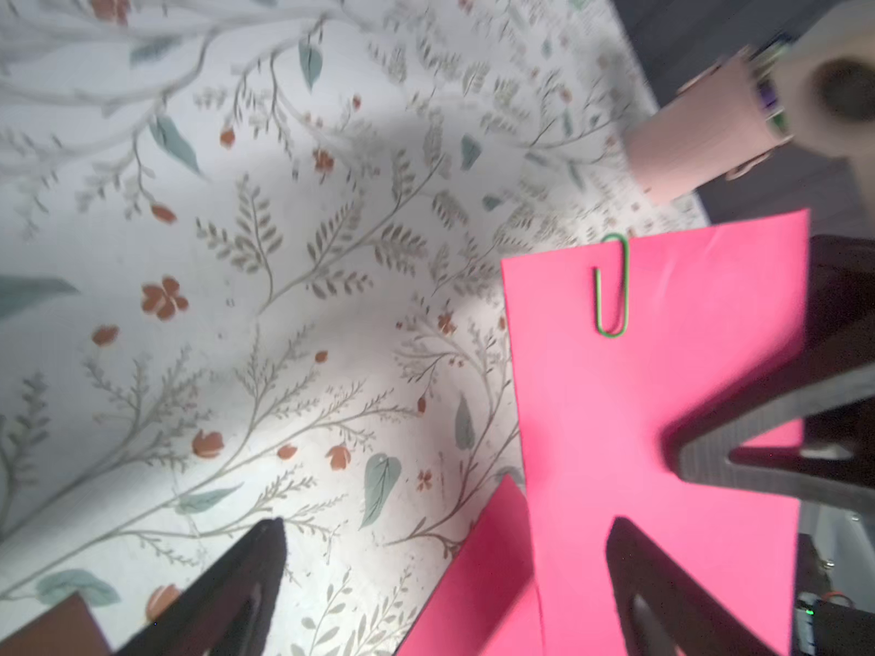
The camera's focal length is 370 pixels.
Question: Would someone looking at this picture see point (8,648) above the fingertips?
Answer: No.

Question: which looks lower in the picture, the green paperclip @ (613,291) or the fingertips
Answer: In the picture, the fingertips appear lower than the green paperclip @ (613,291).

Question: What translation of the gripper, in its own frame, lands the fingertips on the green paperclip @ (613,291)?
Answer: It needs 2.0 inches right, 1.9 inches up and 1.6 inches forward.

